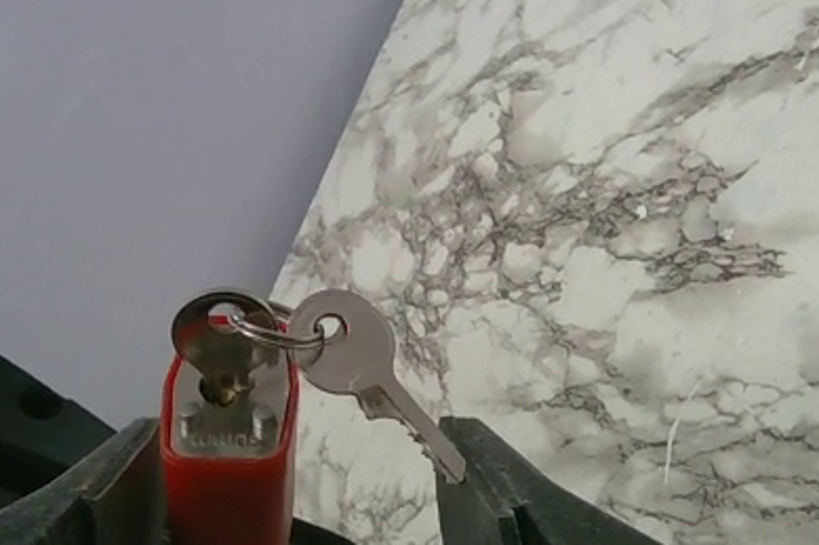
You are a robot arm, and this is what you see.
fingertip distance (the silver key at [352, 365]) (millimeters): 23
